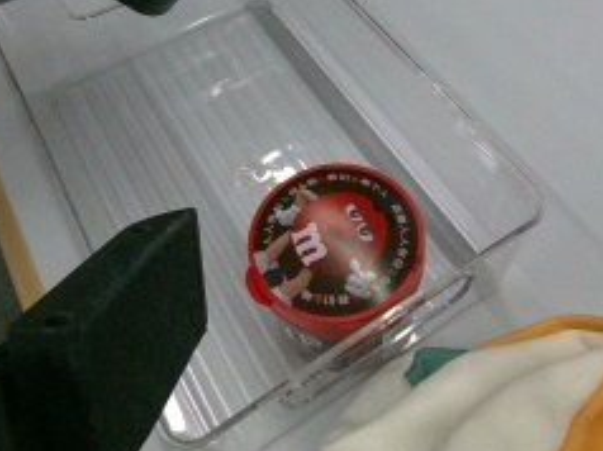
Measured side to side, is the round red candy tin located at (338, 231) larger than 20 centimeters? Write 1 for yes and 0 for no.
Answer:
0
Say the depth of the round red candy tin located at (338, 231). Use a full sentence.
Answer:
The distance between the lens and the round red candy tin located at (338, 231) is 19.8 centimeters.
